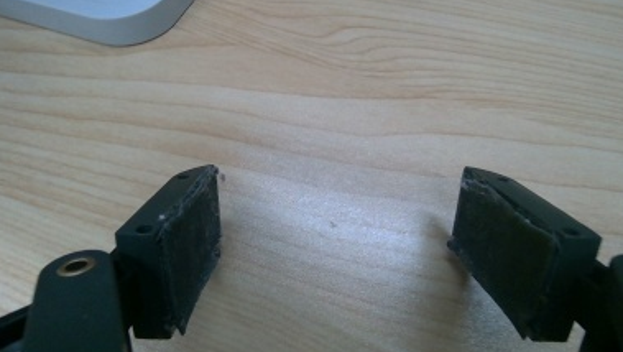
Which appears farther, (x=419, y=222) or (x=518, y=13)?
(x=518, y=13)

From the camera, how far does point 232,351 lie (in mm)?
90

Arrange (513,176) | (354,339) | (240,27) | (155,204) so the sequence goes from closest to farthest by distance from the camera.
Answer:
(155,204) → (354,339) → (513,176) → (240,27)

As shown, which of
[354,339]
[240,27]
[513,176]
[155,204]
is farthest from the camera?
[240,27]

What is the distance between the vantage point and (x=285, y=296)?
0.097 meters

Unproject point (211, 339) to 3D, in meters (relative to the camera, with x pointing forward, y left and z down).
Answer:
(0.091, 0.026, 0.042)

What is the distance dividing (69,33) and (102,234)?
91 mm

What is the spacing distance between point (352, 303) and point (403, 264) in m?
0.019

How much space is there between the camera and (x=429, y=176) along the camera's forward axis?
4.57 inches

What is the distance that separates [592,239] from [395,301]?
1.96 inches

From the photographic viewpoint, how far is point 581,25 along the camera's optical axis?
15.4cm

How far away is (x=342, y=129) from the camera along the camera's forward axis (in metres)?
0.124

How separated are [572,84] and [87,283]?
0.167m

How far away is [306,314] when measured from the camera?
0.095 metres

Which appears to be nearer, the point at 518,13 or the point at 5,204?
the point at 5,204

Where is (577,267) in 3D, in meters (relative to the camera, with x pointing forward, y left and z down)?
(0.063, -0.047, 0.016)

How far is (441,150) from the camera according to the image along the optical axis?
4.77 inches

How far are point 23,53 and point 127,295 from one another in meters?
0.131

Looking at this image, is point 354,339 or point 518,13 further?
point 518,13

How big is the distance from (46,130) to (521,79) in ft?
0.573

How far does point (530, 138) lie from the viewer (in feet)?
0.409

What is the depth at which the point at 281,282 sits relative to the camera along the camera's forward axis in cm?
9.9

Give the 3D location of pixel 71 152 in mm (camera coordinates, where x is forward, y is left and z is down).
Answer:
(117, 80, -8)
